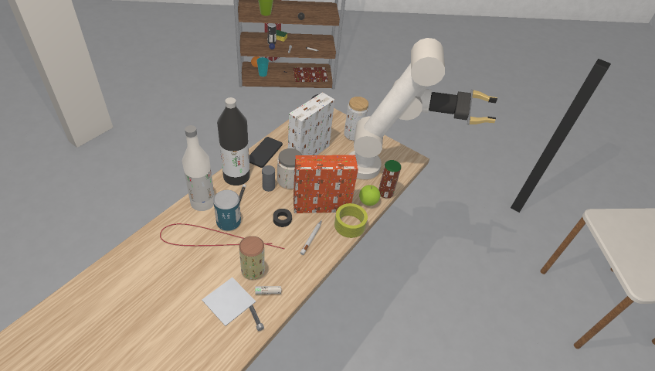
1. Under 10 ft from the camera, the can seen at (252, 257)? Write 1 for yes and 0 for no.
1
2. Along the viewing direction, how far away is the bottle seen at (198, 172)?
4.3 ft
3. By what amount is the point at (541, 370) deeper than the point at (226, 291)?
2.3 ft
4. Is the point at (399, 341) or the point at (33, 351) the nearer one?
the point at (33, 351)
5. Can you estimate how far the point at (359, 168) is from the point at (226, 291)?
2.0 ft
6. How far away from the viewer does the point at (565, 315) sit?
7.1 ft
